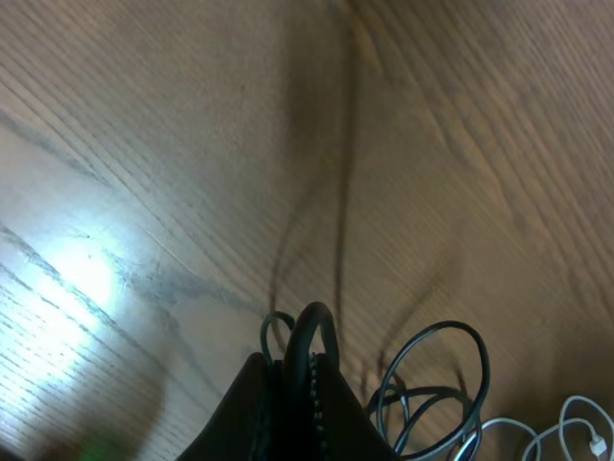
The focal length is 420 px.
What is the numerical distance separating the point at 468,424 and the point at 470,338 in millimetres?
79

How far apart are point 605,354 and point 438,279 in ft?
0.657

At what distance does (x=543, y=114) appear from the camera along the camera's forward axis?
0.333 metres

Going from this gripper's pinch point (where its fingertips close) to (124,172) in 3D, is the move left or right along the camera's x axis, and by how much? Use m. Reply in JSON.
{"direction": "left", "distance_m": 0.114}

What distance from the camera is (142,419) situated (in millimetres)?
300

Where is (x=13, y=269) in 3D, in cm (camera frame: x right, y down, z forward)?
(-19.1, 2.5, 26.0)

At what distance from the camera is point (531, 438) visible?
1.298ft

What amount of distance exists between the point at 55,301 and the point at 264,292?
141 millimetres

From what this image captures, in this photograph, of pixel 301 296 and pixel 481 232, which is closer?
pixel 301 296

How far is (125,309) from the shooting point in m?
0.282

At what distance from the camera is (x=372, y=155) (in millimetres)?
305

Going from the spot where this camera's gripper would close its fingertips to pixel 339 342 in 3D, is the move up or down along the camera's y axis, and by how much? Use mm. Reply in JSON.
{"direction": "down", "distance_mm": 54}

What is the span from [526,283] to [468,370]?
8.9 centimetres

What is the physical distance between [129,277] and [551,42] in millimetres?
358

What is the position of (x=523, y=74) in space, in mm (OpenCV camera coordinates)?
(165, -119, 322)

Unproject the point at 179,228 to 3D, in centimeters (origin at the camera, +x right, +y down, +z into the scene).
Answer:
(-8.7, -0.1, 28.1)

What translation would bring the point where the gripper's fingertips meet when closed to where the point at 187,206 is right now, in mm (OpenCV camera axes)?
(-77, -50, 185)

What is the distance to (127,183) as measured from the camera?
0.878 ft

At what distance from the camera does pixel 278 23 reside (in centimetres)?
27.2

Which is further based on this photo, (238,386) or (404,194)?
(404,194)

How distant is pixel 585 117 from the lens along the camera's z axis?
0.343 metres

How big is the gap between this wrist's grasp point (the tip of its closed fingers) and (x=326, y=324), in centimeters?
22.4

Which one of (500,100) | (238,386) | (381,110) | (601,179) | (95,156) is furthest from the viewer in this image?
(601,179)

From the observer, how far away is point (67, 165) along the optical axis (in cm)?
25.7

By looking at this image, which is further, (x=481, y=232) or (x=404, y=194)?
(x=481, y=232)

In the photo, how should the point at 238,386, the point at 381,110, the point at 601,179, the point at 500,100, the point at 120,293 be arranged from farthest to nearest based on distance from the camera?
1. the point at 601,179
2. the point at 500,100
3. the point at 381,110
4. the point at 120,293
5. the point at 238,386

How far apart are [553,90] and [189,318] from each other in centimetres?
32.8
